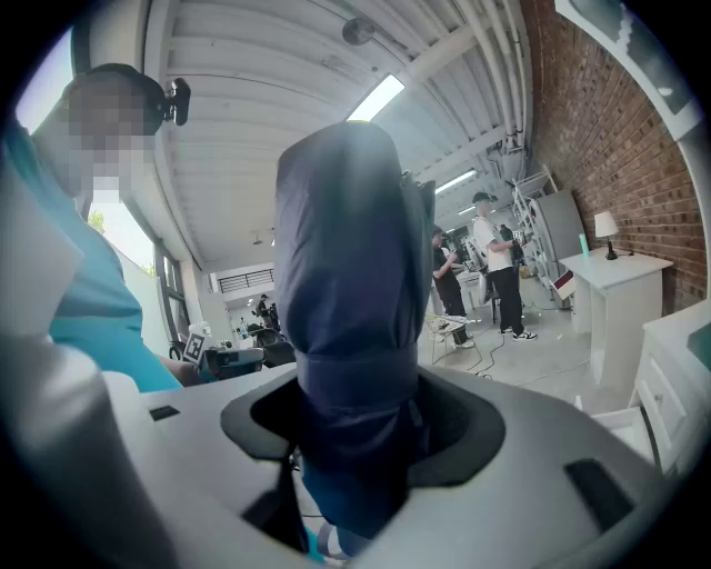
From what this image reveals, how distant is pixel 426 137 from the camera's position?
1.897 meters

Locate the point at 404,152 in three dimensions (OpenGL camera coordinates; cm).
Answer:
(71.8, 205.3, -220.3)

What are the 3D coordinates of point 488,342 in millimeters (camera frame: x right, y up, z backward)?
(1603, -736, -1727)

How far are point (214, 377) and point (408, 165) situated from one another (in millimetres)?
3429

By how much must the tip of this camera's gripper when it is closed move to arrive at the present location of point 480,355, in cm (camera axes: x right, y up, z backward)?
(138.4, -75.9, -147.8)

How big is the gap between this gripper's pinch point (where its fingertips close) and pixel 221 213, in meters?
3.261

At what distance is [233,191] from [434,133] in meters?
2.998

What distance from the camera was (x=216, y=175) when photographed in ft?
4.789

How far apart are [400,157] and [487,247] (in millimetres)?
1940

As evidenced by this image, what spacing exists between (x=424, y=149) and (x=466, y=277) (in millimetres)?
2204

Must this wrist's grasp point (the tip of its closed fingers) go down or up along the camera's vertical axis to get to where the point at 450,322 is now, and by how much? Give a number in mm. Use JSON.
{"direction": "down", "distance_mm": 372}

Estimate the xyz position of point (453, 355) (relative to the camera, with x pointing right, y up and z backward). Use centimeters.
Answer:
(117.2, -88.5, -183.5)

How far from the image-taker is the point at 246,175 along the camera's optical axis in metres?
1.705

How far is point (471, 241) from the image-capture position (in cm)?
169.7

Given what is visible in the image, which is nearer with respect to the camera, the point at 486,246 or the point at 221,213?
the point at 486,246

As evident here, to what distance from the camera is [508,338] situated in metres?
1.596

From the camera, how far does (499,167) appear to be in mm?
2479

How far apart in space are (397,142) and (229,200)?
2592 mm

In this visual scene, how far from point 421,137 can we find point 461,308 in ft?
8.000

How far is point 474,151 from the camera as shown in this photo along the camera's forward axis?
207.9 cm

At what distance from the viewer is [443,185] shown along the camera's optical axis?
2827 mm

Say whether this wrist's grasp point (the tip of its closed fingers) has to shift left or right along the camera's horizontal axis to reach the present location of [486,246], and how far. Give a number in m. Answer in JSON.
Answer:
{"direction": "right", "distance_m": 1.357}

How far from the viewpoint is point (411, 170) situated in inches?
107.15
